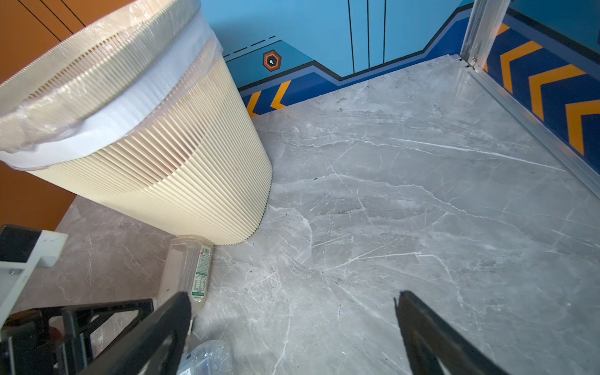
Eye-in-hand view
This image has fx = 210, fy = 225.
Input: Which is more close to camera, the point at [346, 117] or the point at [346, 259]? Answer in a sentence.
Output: Between the point at [346, 117] and the point at [346, 259], the one more in the foreground is the point at [346, 259].
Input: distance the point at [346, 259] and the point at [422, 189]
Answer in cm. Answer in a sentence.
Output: The segment joining the point at [346, 259] and the point at [422, 189] has a length of 16.3 cm.
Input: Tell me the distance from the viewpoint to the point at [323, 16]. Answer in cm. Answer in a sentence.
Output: The point at [323, 16] appears at a camera distance of 44.3 cm.
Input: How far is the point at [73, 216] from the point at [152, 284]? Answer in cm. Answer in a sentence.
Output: distance from the point at [73, 216] to the point at [152, 284] is roughly 42.4 cm
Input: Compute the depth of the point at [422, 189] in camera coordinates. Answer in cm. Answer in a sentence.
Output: Seen from the camera, the point at [422, 189] lies at a depth of 33.9 cm.
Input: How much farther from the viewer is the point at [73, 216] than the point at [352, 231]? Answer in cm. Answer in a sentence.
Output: Measured from the camera, the point at [73, 216] sits behind the point at [352, 231] by 26.4 cm.
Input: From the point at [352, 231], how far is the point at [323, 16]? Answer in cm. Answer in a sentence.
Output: The point at [352, 231] and the point at [323, 16] sit about 41.6 cm from each other.
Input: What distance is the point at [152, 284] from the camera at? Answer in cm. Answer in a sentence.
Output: The point at [152, 284] sits 39.7 cm from the camera.
